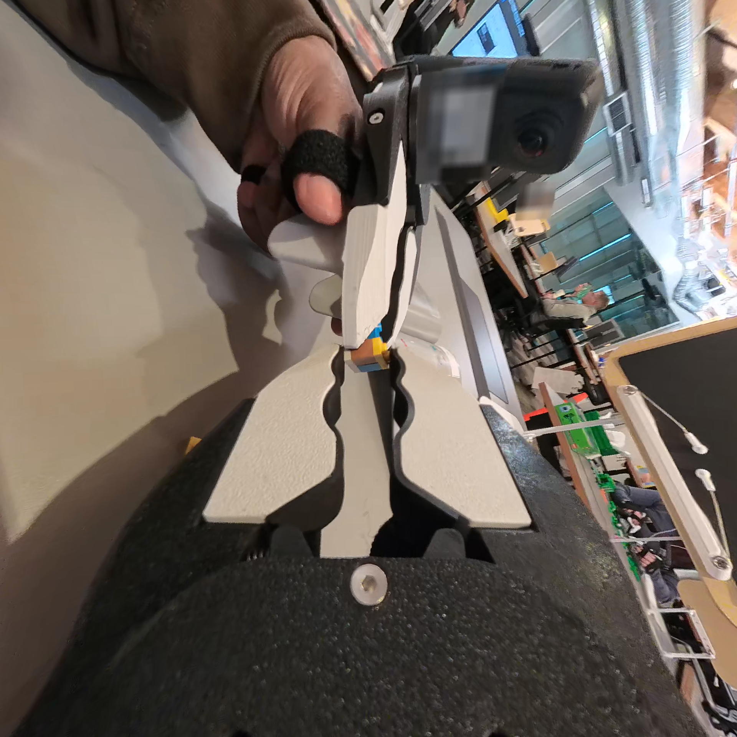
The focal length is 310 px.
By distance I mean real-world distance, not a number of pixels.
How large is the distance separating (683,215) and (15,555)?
7.561 meters

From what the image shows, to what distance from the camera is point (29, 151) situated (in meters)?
0.139

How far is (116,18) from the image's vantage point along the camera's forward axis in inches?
6.27

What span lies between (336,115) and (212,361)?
5.24 inches

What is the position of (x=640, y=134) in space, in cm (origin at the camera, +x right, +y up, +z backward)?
(426.2, 366.1, -483.9)

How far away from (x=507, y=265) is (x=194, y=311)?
8.525 feet

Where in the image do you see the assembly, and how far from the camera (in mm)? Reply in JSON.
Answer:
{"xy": [365, 357], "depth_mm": 131}

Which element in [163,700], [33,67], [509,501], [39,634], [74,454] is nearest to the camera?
[163,700]

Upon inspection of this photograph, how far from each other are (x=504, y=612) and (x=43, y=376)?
0.524 feet

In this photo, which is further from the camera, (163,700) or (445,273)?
(445,273)

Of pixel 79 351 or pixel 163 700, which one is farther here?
pixel 79 351

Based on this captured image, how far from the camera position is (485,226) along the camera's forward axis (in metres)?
2.290

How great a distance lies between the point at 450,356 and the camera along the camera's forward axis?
33.6 cm

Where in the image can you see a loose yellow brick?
(193, 442)

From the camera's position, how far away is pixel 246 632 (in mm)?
44

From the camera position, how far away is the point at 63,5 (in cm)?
15.6

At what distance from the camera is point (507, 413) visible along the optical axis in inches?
19.59

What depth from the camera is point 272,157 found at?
0.176 metres

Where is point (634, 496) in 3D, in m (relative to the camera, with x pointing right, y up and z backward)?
(1.494, -0.720, -1.735)
